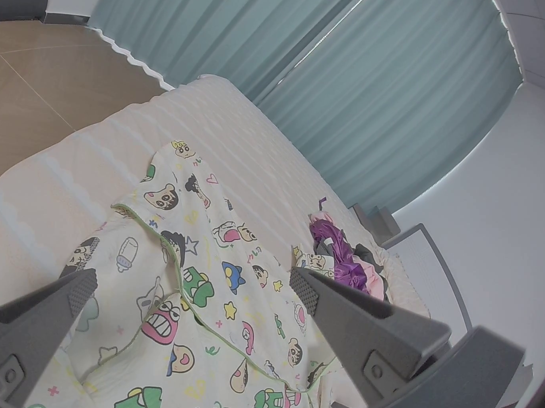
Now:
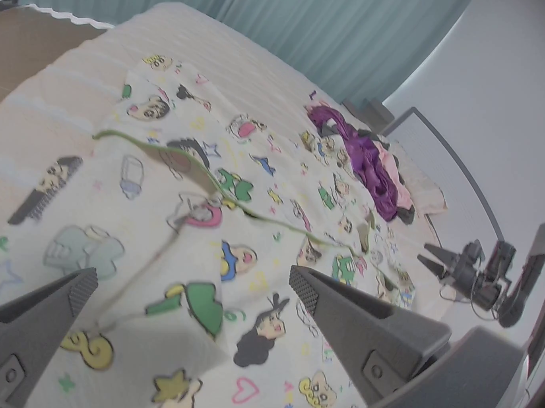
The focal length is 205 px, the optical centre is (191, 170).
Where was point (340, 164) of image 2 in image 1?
hidden
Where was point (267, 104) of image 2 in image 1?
[268, 212]
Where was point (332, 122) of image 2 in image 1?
[329, 241]
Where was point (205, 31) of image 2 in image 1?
[237, 119]
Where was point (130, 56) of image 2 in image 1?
[159, 141]
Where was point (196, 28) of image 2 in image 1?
[230, 114]
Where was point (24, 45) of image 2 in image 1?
[79, 67]
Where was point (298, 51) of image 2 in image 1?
[322, 148]
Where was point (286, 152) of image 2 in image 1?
[263, 268]
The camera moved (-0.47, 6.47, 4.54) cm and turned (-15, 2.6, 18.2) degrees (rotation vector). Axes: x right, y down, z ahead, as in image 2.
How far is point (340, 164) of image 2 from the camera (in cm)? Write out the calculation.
Match in image 1: hidden, so can't triangulate
Estimated depth ≈ 38.5 cm
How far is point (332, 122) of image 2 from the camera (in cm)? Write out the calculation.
Match in image 1: (329, 241)
Lens distortion: too large to triangulate
Estimated depth ≈ 47.1 cm
